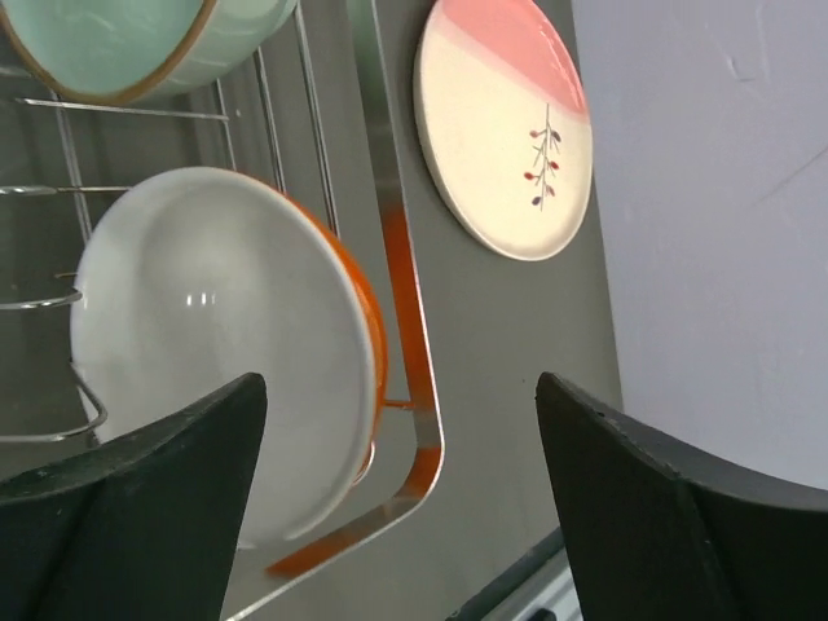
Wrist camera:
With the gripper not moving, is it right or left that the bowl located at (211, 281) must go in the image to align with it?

right

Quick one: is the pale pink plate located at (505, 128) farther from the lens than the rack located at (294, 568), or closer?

farther

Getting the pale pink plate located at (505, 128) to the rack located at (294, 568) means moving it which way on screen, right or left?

left

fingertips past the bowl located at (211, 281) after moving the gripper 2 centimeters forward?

no

